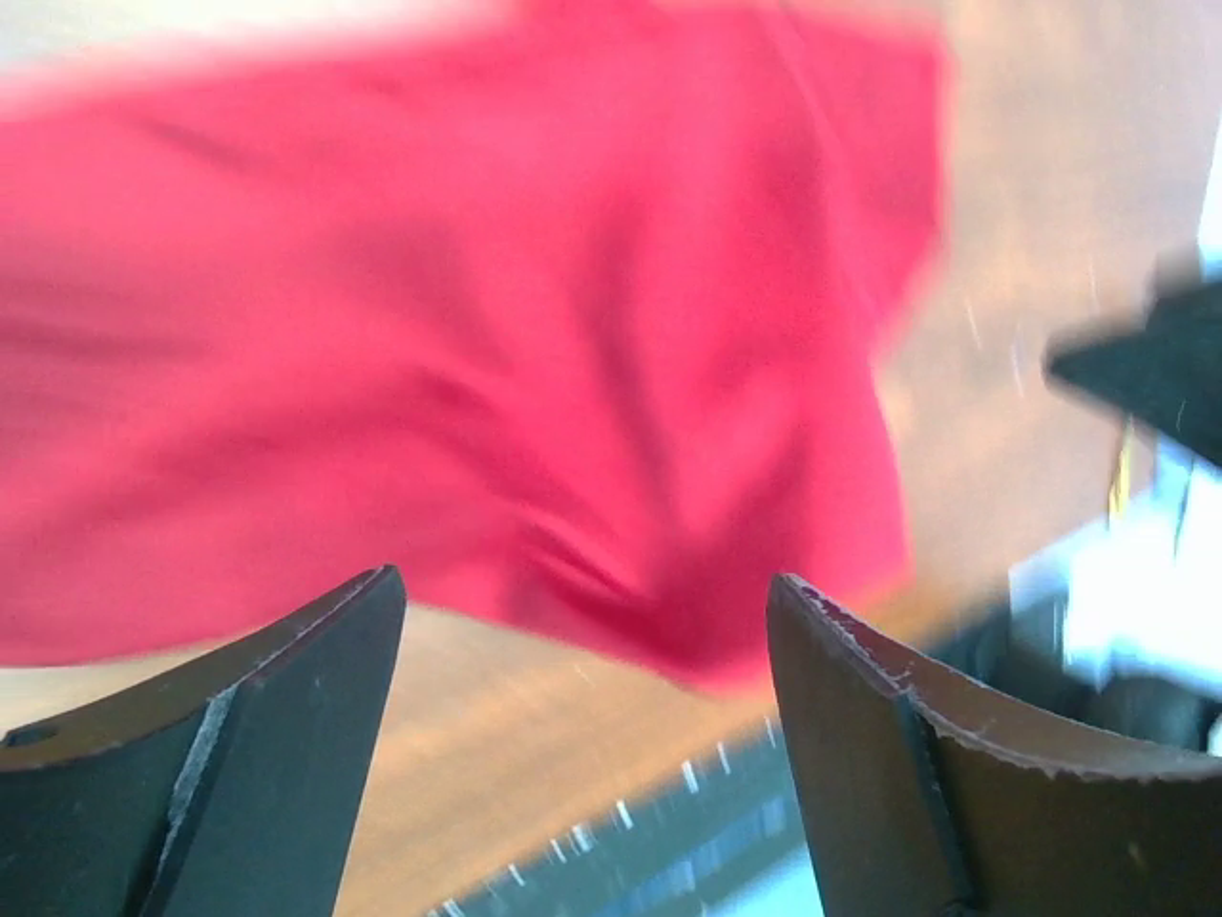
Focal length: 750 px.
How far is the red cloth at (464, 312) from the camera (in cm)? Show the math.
True size ≈ 20.2 cm
Edge pixels: (456, 608), (473, 39)
Size in the image = √((473 − 456)² + (608 − 39)²) = 569 px
Depth = focal length × true size ÷ size in the image = 750 × 20.2 ÷ 569 = 26.6 cm
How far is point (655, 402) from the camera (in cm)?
31.7
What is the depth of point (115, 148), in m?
0.20
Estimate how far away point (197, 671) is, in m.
0.09
